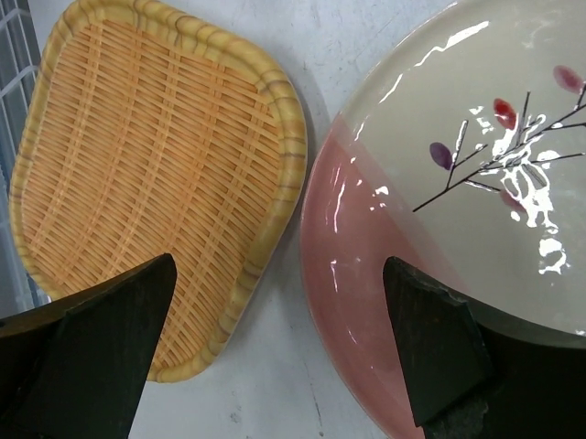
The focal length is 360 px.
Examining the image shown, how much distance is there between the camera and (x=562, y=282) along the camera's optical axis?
136 millimetres

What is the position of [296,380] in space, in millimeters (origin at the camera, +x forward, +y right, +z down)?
(194, 1, 85)

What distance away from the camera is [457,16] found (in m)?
0.142

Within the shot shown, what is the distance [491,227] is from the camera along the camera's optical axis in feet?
0.473

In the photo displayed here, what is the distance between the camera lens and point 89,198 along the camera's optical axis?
9.43 inches

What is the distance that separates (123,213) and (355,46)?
17.1 cm

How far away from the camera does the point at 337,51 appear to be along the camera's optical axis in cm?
17.2

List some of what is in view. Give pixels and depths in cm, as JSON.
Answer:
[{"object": "floral plate", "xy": [439, 183], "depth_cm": 15.0}, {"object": "woven plate", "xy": [136, 175], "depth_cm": 22.4}]

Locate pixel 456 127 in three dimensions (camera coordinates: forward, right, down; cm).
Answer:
(14.6, 6.7, -4.0)

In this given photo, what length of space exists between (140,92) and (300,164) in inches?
4.64

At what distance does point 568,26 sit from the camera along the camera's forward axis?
12.8cm

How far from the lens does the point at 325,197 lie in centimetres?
17.2

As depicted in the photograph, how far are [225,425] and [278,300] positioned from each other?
3.58 inches

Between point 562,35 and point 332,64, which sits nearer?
point 562,35

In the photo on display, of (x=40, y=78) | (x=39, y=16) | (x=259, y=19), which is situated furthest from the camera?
(x=39, y=16)

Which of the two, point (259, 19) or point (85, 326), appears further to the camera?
point (259, 19)

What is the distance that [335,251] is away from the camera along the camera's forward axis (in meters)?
0.172

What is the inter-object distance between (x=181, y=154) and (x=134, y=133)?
4.1 centimetres
